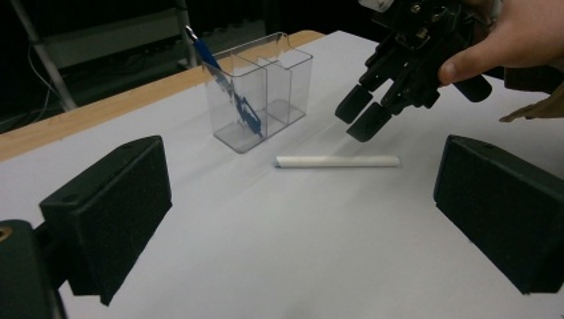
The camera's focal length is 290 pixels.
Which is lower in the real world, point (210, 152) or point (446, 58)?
point (210, 152)
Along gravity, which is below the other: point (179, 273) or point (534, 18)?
point (179, 273)
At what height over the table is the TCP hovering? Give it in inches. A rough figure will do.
6
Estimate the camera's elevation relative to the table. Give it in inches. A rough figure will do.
9
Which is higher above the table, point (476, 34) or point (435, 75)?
point (476, 34)
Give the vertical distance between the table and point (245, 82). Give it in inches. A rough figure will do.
4
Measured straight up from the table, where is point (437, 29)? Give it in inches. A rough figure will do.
6
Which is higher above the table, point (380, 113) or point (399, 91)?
point (399, 91)
